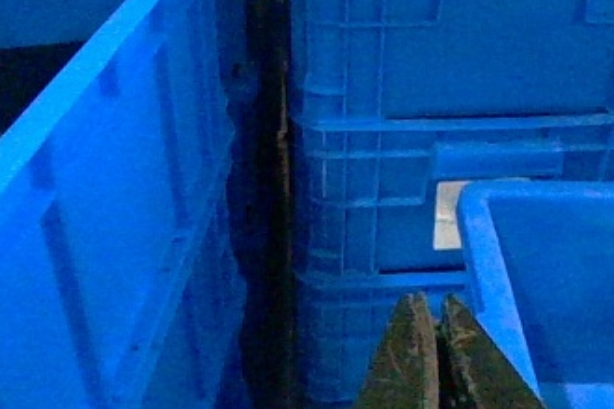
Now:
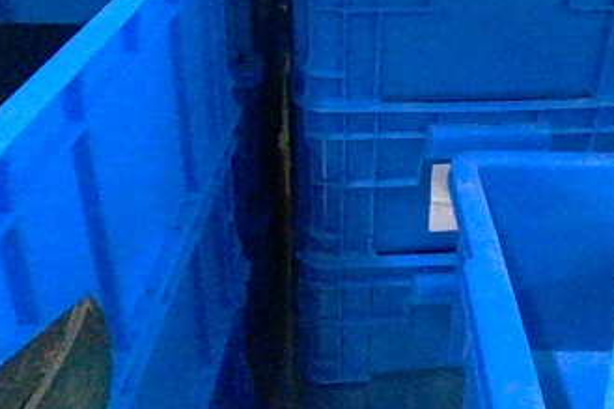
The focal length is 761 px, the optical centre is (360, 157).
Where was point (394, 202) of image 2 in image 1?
[398, 220]
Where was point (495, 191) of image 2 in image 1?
[506, 225]
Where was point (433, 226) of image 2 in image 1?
[439, 244]
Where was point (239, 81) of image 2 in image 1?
[234, 96]
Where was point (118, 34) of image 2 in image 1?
[93, 84]
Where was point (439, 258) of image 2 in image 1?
[446, 277]
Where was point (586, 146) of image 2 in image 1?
[600, 163]
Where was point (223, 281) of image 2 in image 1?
[218, 308]
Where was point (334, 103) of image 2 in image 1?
[335, 121]
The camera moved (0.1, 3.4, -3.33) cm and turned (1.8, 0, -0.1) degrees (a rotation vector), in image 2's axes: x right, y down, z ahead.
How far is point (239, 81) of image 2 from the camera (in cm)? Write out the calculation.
In image 1: (234, 96)
Lens distortion: small
Corrected for the turn = (234, 96) rotated by (-1.8, 0, 0.1) degrees = (234, 120)
Disparity in y = 120 − 81 = 39 px
Pixels from centre = 120 − 157 = -37 px
Depth = (focal length × move down − pixels from centre × move ahead) ÷ disparity = (761 × 3.4 − (-37) × (-3.33)) ÷ 39 = (2587.4 − 123.21) ÷ 39 = 2464.19 ÷ 39 = 63.2 cm
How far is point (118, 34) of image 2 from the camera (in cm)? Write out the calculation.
In image 1: (93, 84)
Lens distortion: small
Corrected for the turn = (93, 84) rotated by (-1.8, 0, 0.1) degrees = (94, 108)
Disparity in y = 108 − 34 = 74 px
Pixels from centre = 108 − 157 = -49 px
Depth = (focal length × move down − pixels from centre × move ahead) ÷ disparity = (761 × 3.4 − (-49) × (-3.33)) ÷ 74 = (2587.4 − 163.17) ÷ 74 = 2424.23 ÷ 74 = 32.8 cm
